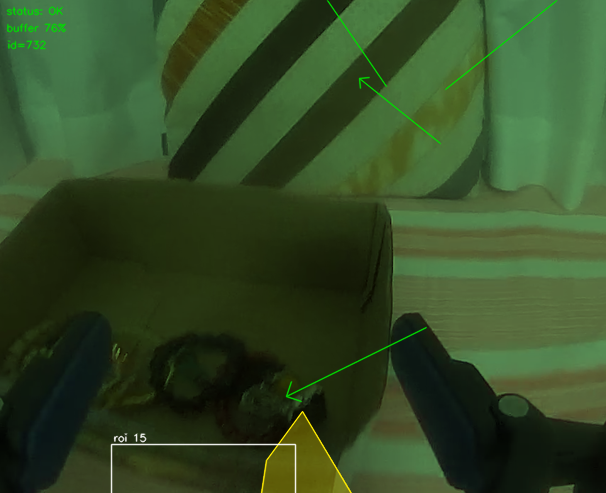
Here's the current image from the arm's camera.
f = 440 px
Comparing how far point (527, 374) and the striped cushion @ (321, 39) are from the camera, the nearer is point (527, 374).
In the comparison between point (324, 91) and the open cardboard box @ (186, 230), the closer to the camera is the open cardboard box @ (186, 230).
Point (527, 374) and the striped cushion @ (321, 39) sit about 35.6 cm from each other.
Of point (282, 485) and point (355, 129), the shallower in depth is point (282, 485).
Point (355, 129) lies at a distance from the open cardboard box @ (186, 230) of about 20.3 cm.
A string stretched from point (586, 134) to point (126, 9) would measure 57.1 cm.
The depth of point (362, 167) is 45.9 cm.
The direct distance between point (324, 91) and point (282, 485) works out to 35.6 cm.
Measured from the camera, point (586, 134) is 40.3 cm away.
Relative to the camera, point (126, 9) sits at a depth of 44.7 cm.
